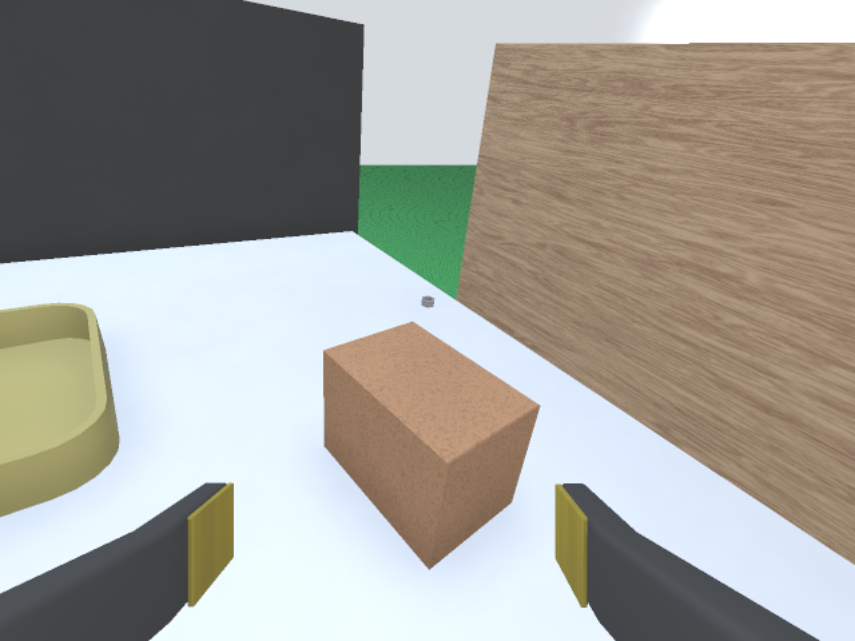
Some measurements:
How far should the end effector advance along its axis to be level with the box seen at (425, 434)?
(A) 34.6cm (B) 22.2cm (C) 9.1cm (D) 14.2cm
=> C
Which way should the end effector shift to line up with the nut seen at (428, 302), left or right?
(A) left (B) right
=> B
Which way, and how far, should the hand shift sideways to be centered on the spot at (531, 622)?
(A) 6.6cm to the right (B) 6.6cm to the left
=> A
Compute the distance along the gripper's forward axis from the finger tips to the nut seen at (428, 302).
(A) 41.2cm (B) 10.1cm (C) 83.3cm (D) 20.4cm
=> A
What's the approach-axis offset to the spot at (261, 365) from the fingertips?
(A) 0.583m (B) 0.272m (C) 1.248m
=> B
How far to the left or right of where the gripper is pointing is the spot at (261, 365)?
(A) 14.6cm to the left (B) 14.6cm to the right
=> A
